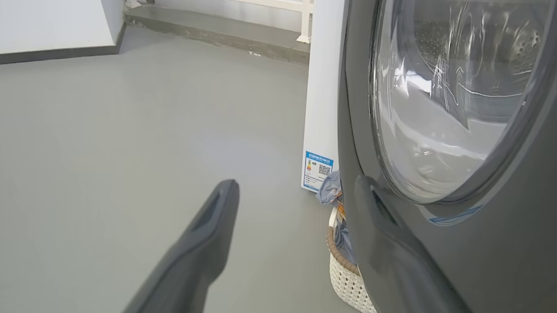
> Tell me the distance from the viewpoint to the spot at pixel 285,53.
It's 1.386 meters away.
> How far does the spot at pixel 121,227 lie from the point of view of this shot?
Maybe 0.661 meters.
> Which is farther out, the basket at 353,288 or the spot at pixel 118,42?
My answer is the spot at pixel 118,42.
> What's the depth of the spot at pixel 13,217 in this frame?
I'd estimate 0.683 meters.
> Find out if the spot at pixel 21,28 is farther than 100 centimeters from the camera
yes
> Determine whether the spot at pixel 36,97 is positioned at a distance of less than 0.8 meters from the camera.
no
